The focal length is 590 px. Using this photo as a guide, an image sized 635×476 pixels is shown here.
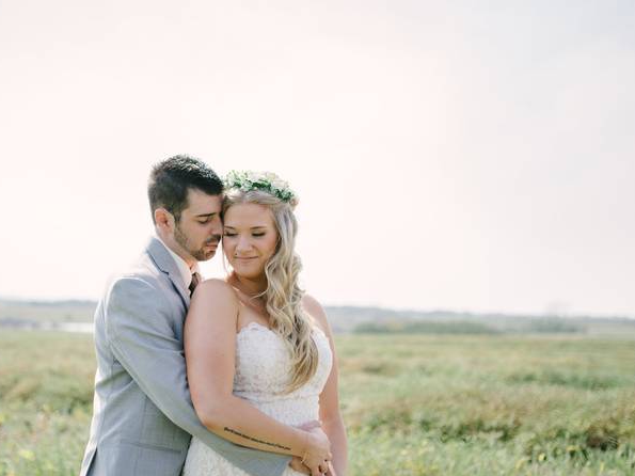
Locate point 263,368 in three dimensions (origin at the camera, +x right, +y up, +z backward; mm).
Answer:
(-257, -607, -2724)

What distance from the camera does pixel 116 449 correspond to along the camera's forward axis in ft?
8.21

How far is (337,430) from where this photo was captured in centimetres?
319

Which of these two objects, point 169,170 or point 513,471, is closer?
point 169,170

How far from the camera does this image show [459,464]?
254 inches

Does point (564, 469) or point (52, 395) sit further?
point (52, 395)

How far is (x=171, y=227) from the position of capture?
2.87m

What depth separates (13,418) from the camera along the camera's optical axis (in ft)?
30.7

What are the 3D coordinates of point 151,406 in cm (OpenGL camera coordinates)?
(-74, -75, -256)

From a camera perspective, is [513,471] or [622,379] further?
[622,379]

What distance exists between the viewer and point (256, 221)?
289cm

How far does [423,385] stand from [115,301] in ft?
36.6

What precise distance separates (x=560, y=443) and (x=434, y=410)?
243cm

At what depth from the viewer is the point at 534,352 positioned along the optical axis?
27062 millimetres

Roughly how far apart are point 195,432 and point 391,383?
39.5 ft

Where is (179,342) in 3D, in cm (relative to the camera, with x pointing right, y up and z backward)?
(-62, -47, -260)

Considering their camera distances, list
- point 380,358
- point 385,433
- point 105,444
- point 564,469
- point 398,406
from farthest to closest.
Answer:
1. point 380,358
2. point 398,406
3. point 385,433
4. point 564,469
5. point 105,444

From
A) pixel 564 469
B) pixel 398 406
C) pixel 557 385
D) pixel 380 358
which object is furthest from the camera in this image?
pixel 380 358

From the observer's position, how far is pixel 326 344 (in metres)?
3.00

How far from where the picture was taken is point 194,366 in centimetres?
246

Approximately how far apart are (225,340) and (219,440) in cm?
42

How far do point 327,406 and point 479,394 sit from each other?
8.41m

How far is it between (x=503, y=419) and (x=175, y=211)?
7.46 meters
